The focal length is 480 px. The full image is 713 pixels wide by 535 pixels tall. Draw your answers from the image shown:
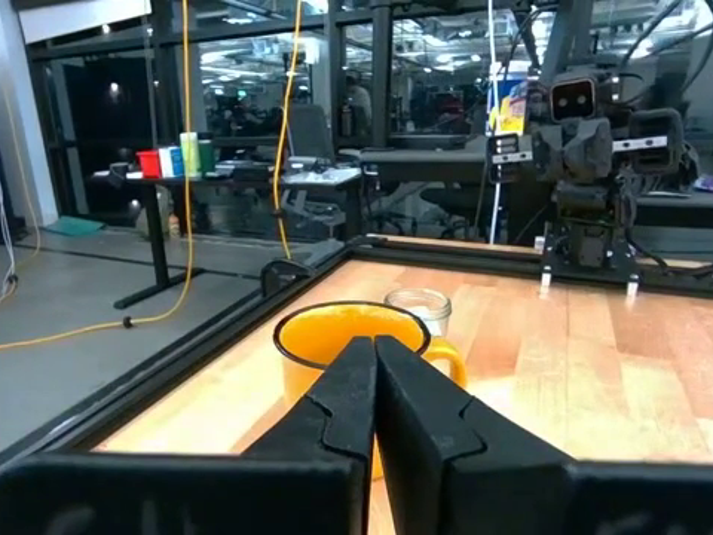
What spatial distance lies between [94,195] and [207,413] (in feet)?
16.635

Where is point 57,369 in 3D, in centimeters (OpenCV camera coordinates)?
(-144.5, 49.1, 218.3)

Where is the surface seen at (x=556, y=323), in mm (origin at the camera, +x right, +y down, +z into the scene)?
(239, 67, 600)

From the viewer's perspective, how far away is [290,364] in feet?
1.042

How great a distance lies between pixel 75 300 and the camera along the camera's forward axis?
3.028m

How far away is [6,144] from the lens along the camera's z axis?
13.600ft

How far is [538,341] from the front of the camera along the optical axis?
0.552m

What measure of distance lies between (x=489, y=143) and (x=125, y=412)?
96.8cm

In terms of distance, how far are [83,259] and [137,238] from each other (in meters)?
0.671

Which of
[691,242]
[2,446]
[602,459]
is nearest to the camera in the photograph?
[602,459]

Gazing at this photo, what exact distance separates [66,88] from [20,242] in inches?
60.43

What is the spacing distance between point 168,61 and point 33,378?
279.7 cm

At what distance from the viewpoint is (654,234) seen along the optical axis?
105.7 centimetres

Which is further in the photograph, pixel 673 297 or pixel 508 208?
pixel 508 208

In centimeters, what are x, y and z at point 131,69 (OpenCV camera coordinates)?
(-196.5, -173.0, 403.1)

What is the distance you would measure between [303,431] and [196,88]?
14.638 ft

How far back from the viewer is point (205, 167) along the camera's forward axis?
2452 mm

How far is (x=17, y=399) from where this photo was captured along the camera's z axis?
1.928m

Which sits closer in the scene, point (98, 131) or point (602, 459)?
point (602, 459)

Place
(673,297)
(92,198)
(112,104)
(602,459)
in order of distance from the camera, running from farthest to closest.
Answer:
(92,198) → (112,104) → (673,297) → (602,459)

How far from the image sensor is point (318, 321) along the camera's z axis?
0.387 m

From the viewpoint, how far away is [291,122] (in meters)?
2.813

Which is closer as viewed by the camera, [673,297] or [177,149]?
[673,297]
